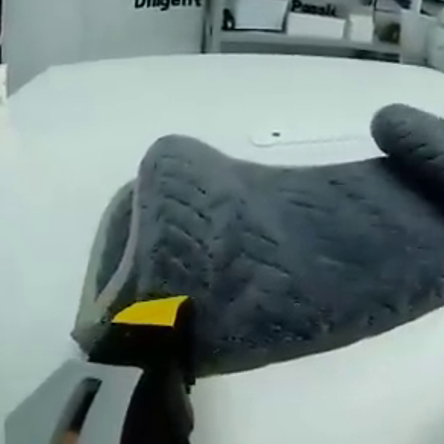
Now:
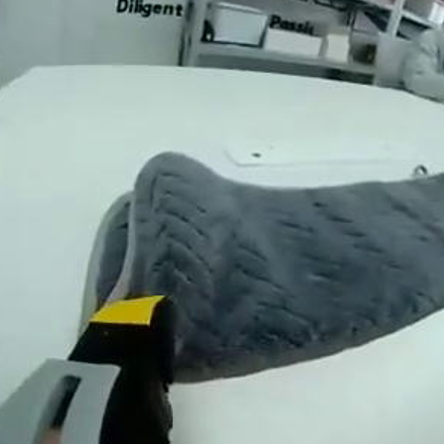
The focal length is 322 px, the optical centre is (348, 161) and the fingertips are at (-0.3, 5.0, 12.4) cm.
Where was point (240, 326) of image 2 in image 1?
[241, 317]
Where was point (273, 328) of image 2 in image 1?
[278, 318]
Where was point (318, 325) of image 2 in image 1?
[329, 313]
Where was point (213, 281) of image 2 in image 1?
[214, 267]
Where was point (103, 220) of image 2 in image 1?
[107, 210]
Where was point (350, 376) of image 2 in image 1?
[364, 369]
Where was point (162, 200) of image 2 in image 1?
[162, 184]
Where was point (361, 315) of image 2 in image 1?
[378, 302]
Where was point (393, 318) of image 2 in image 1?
[414, 304]
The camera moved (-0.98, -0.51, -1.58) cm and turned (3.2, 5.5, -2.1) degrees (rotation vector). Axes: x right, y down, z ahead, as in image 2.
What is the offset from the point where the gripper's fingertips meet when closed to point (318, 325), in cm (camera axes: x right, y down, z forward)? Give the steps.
Match in image 1: (329, 313)
Lens distortion: noticeable, but triangulation still works here
Corrected for the turn = (329, 313) rotated by (-3.2, -5.5, 2.1) degrees = (291, 336)
Parallax in x = 291 - 318 = -27 px
Pixels from centre = 291 - 348 = -57 px
Depth = (focal length * move right - pixels from centre * move ahead) / parallax = (322 * (-0.98) - (-57) * (-1.58)) / (-27) = (-315.56 - 90.06) / (-27) = -405.62 / (-27) = 15.0 cm
Right of the camera ≈ -1.5 cm
Down from the camera ≈ 8.4 cm
Offset = (right, down, depth) - fingertips = (-1.5, 8.4, 15.0) - (-0.3, 5.0, 12.4) = (-1.2, 3.4, 2.6) cm
Between the fingers? no
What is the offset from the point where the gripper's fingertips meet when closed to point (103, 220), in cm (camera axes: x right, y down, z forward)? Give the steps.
Match in image 1: (107, 210)
Lens distortion: too large to triangulate
Estimated depth ≈ 19.2 cm
Right of the camera ≈ -18.9 cm
Down from the camera ≈ 4.5 cm
Offset = (right, down, depth) - fingertips = (-18.9, 4.5, 19.2) - (-0.3, 5.0, 12.4) = (-18.6, -0.5, 6.8) cm
Between the fingers? no
